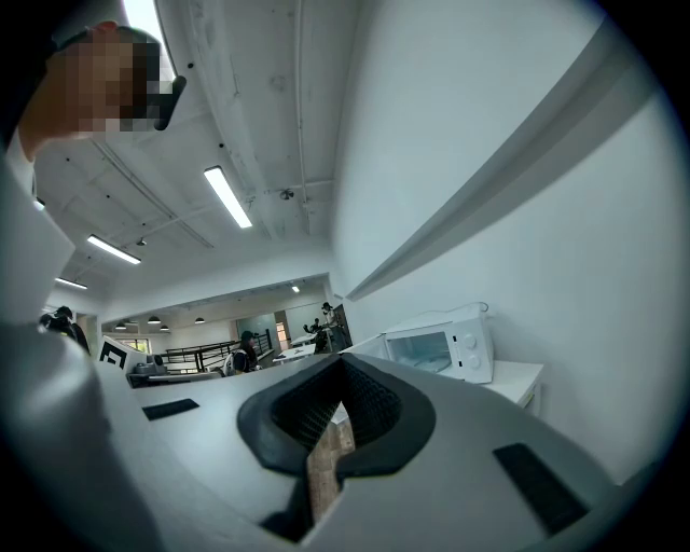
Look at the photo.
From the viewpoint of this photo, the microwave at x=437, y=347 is 0.80m away.
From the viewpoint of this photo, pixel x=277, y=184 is 2.29m away.
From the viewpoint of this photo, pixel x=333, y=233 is 3.08m away.
